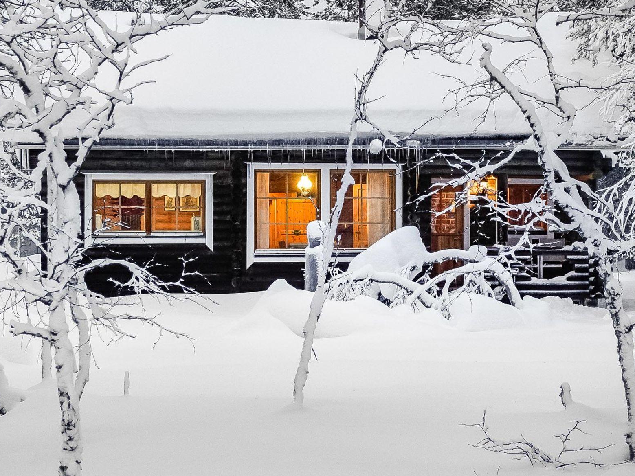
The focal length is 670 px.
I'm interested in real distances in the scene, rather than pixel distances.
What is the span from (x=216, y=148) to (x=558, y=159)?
8216 millimetres

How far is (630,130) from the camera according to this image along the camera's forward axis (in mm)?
11141

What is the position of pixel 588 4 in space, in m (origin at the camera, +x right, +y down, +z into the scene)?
(4.79, -4.14, 12.03)

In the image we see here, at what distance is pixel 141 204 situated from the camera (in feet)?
43.2

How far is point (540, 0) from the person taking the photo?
5.00 meters

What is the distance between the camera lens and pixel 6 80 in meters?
5.12

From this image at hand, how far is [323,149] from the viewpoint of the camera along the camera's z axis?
472 inches

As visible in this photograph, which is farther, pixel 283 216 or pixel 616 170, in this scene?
pixel 616 170

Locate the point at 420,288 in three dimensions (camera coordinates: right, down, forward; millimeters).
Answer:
(1542, 754, 10166)

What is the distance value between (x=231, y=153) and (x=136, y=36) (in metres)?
8.68

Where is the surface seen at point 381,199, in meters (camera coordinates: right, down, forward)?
(1.34, -0.82, 14.13)

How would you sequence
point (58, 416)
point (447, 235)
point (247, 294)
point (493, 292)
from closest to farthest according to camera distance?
1. point (58, 416)
2. point (493, 292)
3. point (247, 294)
4. point (447, 235)

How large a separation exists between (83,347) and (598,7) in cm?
1173

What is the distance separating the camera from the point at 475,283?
10.5m

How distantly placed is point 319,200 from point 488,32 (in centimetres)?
823

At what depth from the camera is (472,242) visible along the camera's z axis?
1350 centimetres

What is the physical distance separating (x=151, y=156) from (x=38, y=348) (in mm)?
4656

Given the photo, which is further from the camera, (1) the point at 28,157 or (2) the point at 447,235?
(2) the point at 447,235

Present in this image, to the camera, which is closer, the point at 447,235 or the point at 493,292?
the point at 493,292

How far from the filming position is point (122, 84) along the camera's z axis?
1250 cm

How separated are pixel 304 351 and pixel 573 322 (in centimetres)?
647

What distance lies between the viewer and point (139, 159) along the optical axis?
12.6 m

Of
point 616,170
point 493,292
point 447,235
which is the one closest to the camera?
point 493,292
